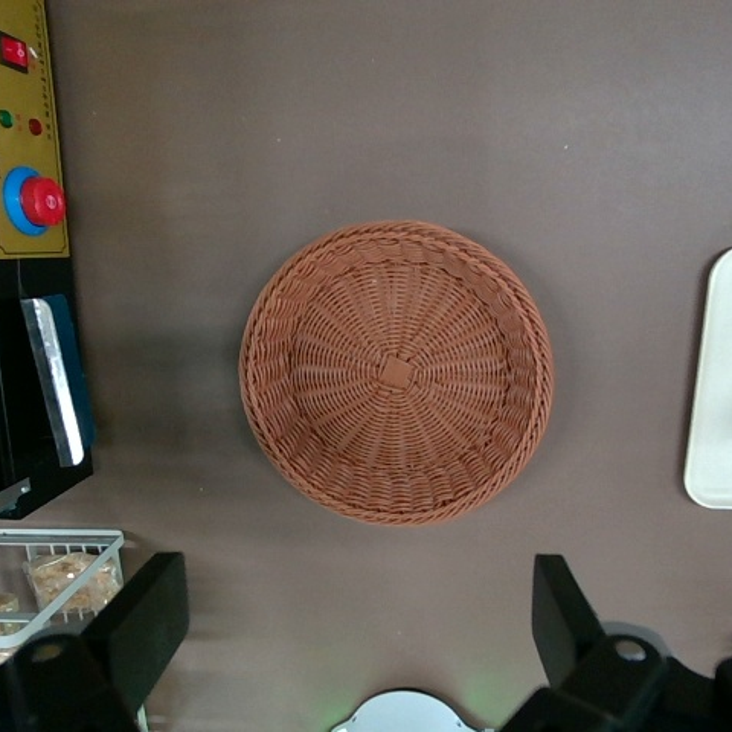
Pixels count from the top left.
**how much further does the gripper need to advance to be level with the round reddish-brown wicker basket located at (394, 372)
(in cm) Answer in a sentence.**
Along the gripper's pointing direction, the round reddish-brown wicker basket located at (394, 372) lies ahead of the fingertips by 43.2 cm.

